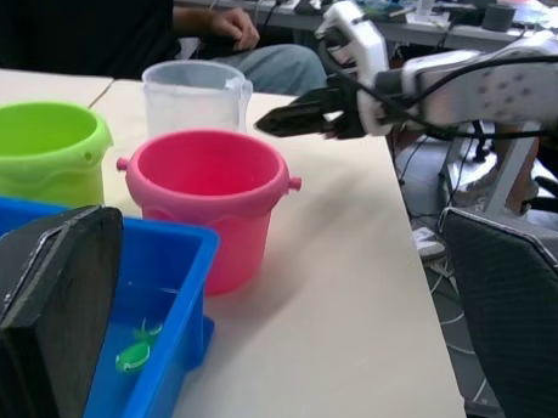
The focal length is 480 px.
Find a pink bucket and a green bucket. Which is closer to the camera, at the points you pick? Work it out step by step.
Pink bucket: pixel (220, 181), depth ≈ 39.2 cm
Green bucket: pixel (50, 173), depth ≈ 33.2 cm
Comparison: 33.2 < 39.2
Answer: green bucket
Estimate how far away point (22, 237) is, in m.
0.071
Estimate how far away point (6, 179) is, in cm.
32.4
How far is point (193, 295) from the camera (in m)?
0.244
